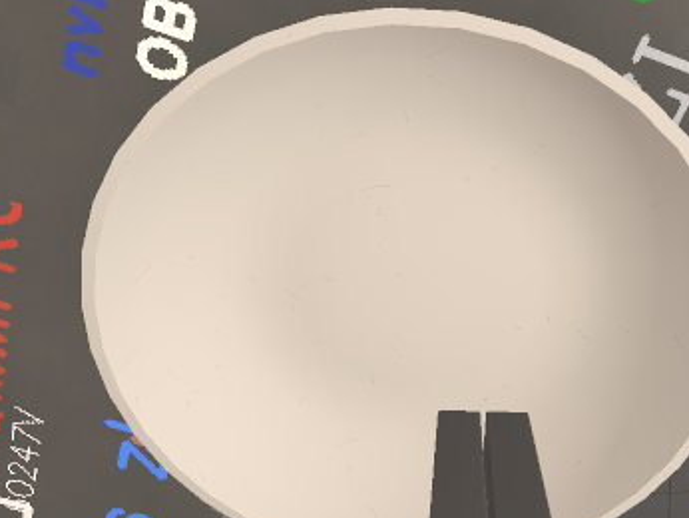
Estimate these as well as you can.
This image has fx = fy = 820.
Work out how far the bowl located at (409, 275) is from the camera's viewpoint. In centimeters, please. 20.5 cm
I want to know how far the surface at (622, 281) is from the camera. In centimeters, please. 19.3 cm
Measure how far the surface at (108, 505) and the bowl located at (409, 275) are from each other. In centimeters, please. 12.9 cm
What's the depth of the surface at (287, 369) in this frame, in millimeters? 223 mm
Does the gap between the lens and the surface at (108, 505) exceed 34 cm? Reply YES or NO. NO
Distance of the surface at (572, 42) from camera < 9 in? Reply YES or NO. YES
